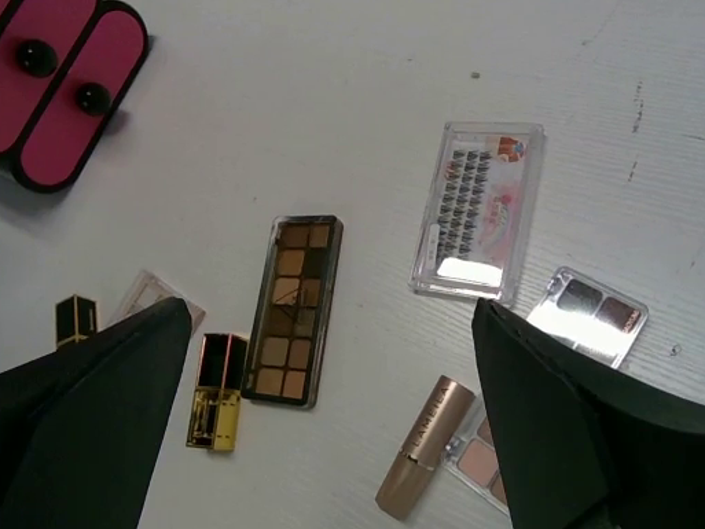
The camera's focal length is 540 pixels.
[INFO] pixel 161,138/pixel 676,201 closer to camera: pixel 676,201
[INFO] pixel 161,138 distance from pixel 676,201: 41.0 centimetres
[INFO] measured depth of pixel 204,226: 43.1 centimetres
[INFO] lens-to-pixel 422,482 distance: 29.5 centimetres
